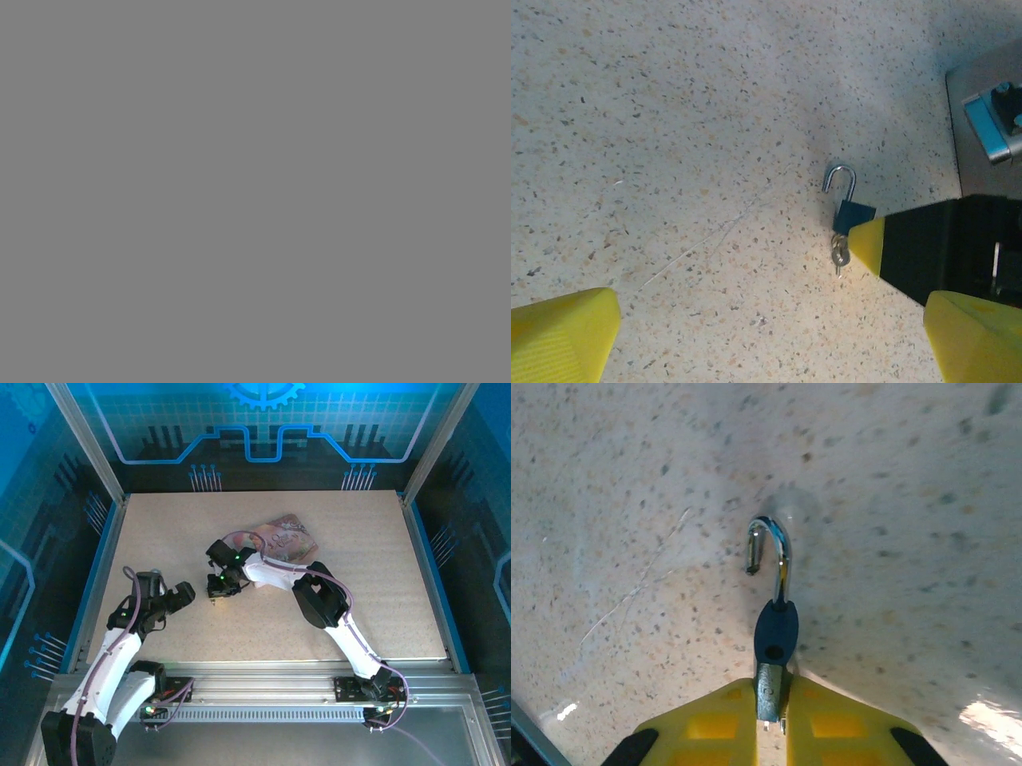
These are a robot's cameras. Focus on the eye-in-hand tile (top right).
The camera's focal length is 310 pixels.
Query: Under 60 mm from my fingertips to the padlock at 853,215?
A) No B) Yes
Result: A)
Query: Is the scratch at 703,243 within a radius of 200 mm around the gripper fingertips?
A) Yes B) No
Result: A)
